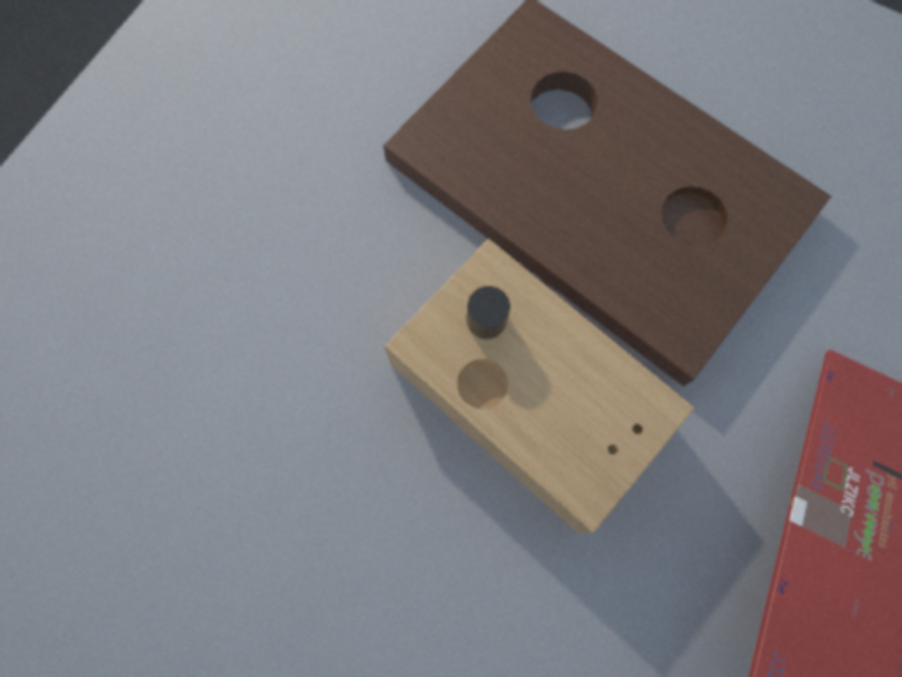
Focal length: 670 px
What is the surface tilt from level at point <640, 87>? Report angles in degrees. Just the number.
0
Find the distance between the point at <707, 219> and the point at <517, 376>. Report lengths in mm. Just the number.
141
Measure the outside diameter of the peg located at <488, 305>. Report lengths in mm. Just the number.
19
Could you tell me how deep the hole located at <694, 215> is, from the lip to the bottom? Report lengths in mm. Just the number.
7
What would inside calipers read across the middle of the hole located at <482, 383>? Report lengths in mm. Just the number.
23
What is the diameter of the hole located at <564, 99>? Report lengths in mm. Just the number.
36
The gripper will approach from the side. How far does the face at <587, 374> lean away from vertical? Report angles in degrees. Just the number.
90
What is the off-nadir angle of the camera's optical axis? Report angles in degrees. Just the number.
16
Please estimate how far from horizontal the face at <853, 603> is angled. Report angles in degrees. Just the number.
15
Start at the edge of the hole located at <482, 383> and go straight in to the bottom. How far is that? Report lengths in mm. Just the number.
10
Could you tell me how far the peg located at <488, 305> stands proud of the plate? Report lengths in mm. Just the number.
19
